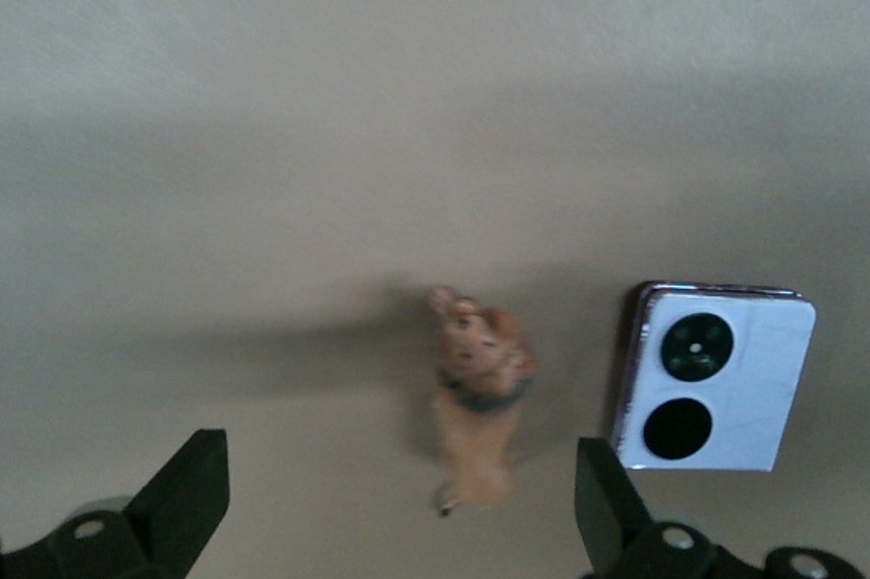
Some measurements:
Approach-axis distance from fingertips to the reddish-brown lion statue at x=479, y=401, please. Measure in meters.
0.029 meters.
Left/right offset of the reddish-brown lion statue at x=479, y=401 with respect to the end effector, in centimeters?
2.3 centimeters right.
